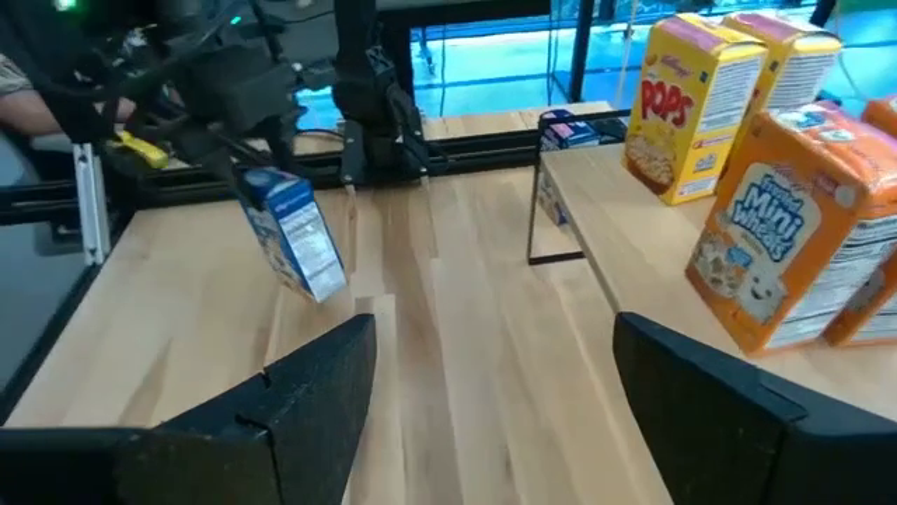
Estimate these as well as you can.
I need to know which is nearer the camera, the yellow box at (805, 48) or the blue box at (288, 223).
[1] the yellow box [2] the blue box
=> [1]
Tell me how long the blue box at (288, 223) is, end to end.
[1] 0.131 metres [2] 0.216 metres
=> [1]
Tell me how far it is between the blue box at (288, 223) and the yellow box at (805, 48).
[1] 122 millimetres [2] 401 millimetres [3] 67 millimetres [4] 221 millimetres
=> [2]
